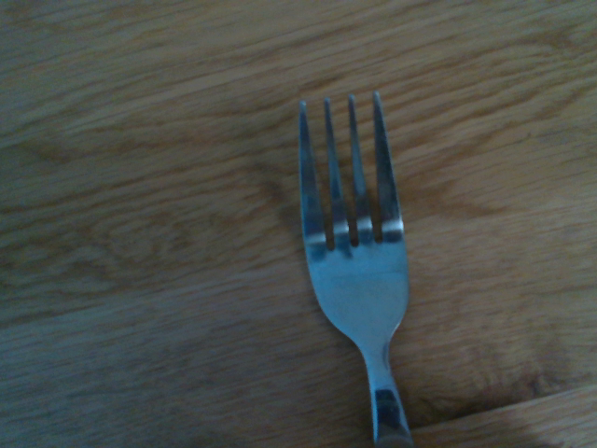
Operator: Work out how far the point at (98,70) is from the camera's viewpoint. Answer in centimeters. Tell me briefly.
Robot: Estimated at 16.7 centimeters.
Operator: What depth would a depth sensor at the camera report for the point at (13,56), in centimeters? Tell me briefly.
Robot: Its depth is about 16.8 centimeters.
Operator: Estimate the distance between the camera and the point at (564,57). Answer in centimeters. Tell me briefly.
Robot: The point at (564,57) sits about 16.7 centimeters away.
Operator: Checking: how far is the point at (507,354) from my camera right now, in centimeters? Tell me briefly.
Robot: The camera is 15.0 centimeters from the point at (507,354).
Operator: What is the Euclidean distance between the point at (13,56) and the point at (507,354), in centimeters? Tell me briefly.
Robot: Around 16.3 centimeters, point to point.
Operator: Is the point at (476,385) less than 21 centimeters out from the lens? Yes or no?
Robot: Yes.
Operator: Measure the straight-line distance from the point at (564,57) to the point at (98,70). Answer in centimeters. Tell me briefly.
Robot: approx 13.7 centimeters
Operator: So how far is the point at (330,395) from the point at (501,358), in centimeters? Tell me briefly.
Robot: Straight line: 4.6 centimeters.
